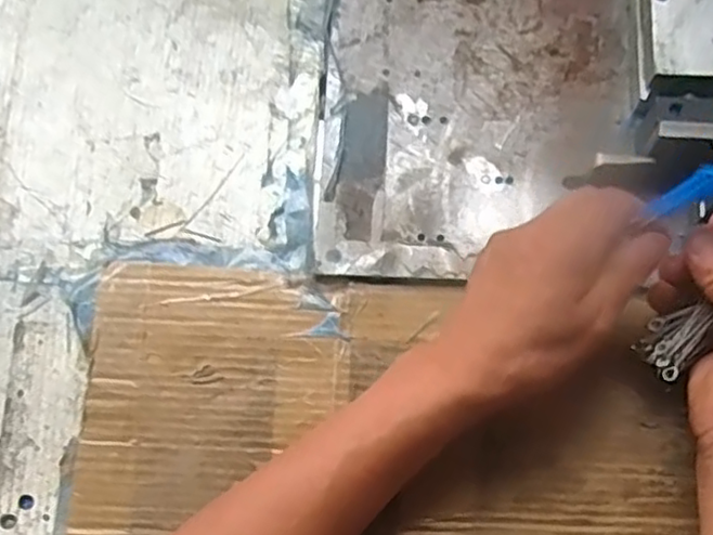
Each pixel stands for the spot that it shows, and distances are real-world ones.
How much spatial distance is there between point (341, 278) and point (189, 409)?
12.3 cm

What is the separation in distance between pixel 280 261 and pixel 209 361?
78 millimetres

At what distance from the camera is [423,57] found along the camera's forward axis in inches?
19.58

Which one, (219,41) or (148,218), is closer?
(148,218)

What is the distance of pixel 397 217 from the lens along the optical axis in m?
0.451

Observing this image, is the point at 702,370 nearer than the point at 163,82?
Yes

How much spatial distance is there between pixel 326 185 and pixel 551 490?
9.26 inches

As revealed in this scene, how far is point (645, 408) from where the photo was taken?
39.7cm

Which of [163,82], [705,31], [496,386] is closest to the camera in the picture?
[496,386]

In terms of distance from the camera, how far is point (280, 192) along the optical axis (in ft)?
1.554

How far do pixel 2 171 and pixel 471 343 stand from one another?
338mm

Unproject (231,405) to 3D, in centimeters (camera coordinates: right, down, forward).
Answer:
(-7.5, 8.6, 41.4)

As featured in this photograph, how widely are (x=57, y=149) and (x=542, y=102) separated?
324 millimetres

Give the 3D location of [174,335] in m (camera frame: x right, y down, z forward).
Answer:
(-0.110, 0.045, 0.432)

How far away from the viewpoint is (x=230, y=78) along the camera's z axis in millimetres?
513

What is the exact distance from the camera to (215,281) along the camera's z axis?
1.464ft

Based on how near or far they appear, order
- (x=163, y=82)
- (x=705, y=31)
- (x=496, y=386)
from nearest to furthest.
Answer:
(x=496, y=386) → (x=705, y=31) → (x=163, y=82)

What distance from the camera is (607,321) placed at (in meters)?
0.346

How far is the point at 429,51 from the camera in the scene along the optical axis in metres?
0.499

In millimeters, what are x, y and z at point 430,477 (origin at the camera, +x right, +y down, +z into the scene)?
(43, 122, 383)

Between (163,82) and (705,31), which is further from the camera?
(163,82)

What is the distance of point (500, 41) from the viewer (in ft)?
1.642
